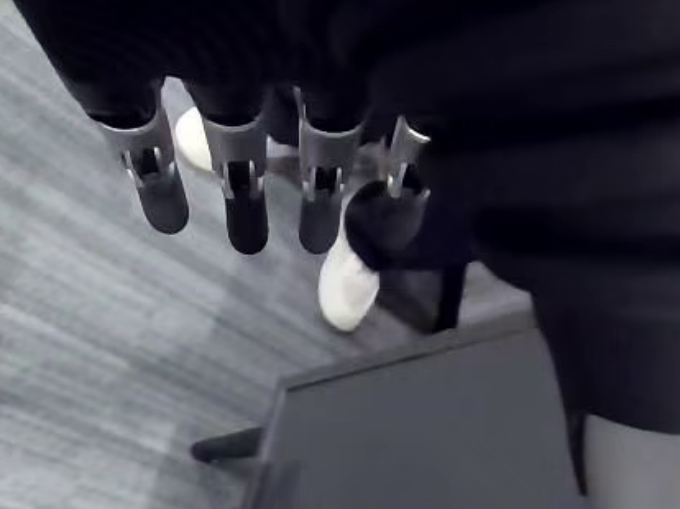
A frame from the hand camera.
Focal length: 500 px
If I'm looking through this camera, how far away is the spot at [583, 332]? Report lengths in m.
Roughly 0.060 m.
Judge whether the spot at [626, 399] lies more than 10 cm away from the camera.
nope
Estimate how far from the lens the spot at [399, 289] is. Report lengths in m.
It's about 0.978 m away.
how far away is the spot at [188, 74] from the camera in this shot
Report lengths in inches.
3.2 in from the camera.
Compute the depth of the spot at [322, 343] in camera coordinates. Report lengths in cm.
82.2 cm, roughly.
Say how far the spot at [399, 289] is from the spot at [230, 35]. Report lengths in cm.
Around 92.2 cm.
